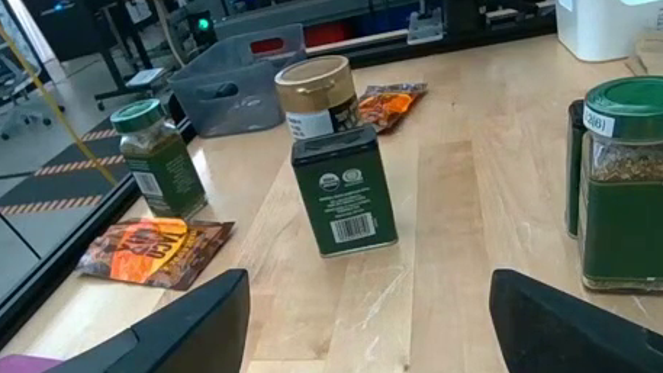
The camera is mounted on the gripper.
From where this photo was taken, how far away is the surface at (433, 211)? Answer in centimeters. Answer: ~36.3 centimeters
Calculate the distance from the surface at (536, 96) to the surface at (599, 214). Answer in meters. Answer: ~0.291 meters
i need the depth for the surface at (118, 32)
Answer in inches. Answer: ~184.3 inches
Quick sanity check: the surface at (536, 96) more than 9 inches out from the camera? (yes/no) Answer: yes
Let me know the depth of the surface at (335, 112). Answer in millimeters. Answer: ~358 millimeters
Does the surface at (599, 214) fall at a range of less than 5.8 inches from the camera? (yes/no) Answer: no
